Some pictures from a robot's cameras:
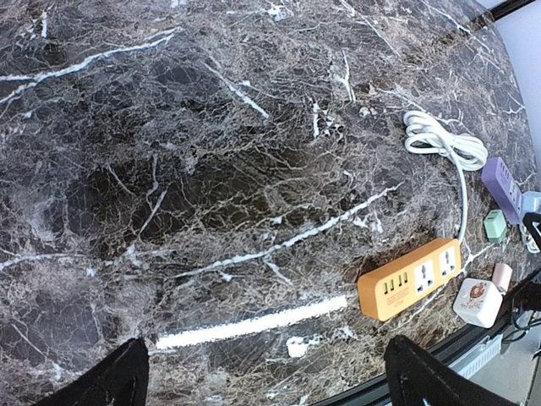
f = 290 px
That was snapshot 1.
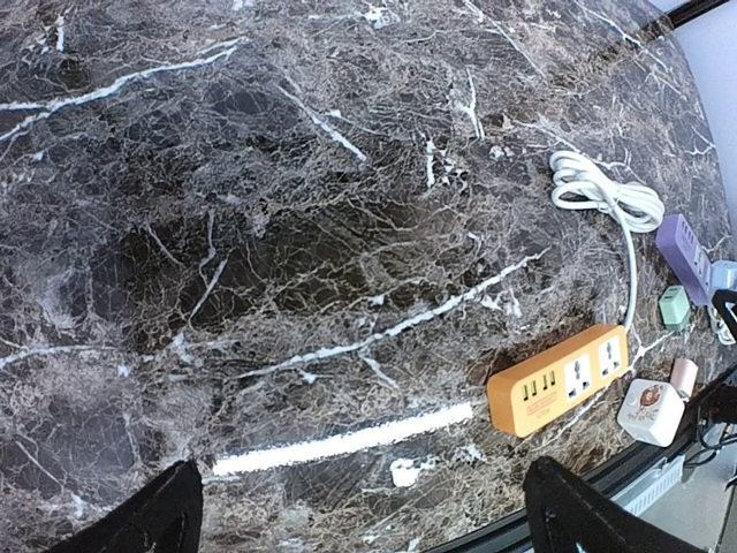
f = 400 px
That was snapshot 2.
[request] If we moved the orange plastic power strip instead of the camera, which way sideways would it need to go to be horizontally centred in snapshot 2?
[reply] left
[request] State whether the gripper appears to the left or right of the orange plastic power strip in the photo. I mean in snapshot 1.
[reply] left
